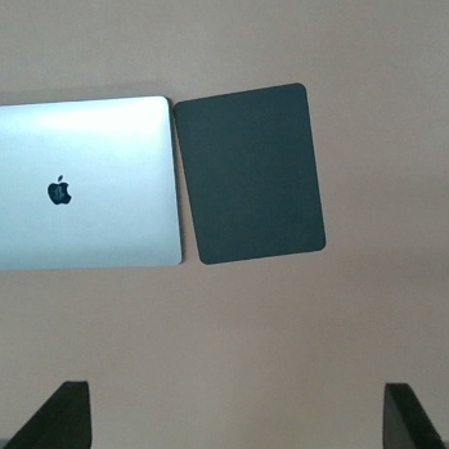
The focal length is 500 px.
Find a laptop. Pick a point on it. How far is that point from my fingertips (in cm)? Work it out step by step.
Where the fingertips would meet: pixel (236, 408), depth ≈ 16.4 cm
Laptop: pixel (55, 185), depth ≈ 63.1 cm
Ahead = object depth - fingertip depth = 63.1 - 16.4 = 46.7 cm
Right of the fingertips ≈ -25.9 cm
Down from the fingertips ≈ -10.6 cm
Total distance = sqrt(ahead^2 + right^2 + down^2) = sqrt(46.7^2 + (-25.9)^2 + (-10.6)^2) = 54.4 cm
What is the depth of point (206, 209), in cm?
63.4
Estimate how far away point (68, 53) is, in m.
0.61
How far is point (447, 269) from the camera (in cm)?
63.1
